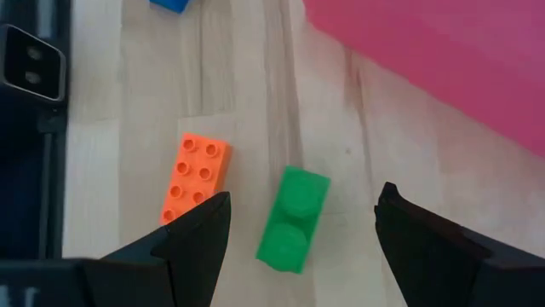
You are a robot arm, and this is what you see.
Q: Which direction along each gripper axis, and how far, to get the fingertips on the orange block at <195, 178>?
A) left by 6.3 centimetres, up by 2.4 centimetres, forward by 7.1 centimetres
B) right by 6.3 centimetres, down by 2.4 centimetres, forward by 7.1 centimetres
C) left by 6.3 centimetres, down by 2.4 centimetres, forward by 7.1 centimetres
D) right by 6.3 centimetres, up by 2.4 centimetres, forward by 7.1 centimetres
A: C
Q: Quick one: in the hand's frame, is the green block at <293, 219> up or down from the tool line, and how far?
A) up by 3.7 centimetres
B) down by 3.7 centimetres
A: B
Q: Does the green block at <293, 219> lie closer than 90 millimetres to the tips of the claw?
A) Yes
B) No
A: A
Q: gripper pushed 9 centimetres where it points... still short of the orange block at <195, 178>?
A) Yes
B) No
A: B
